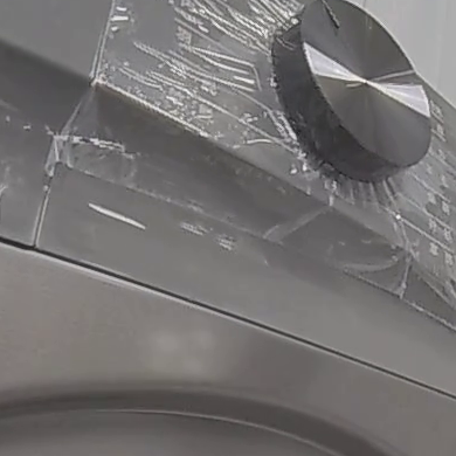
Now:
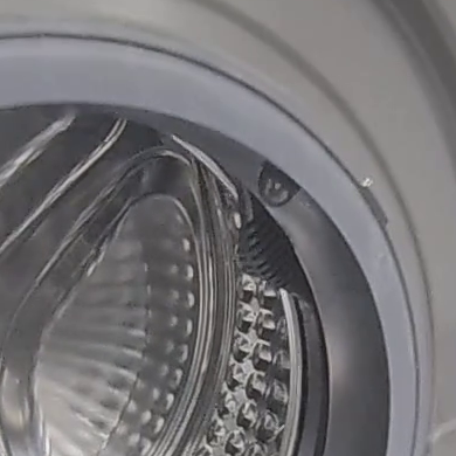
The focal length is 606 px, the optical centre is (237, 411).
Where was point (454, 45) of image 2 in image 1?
out of view
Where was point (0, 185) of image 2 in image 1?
out of view
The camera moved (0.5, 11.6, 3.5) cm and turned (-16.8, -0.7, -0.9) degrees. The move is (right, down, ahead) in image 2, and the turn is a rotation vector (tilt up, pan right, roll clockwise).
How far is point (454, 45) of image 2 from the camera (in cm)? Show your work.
Match in image 1: out of view, so can't triangulate
Estimated depth ≈ 21.4 cm
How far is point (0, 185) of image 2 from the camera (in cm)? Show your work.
Match in image 1: out of view, so can't triangulate
Estimated depth ≈ 41.6 cm
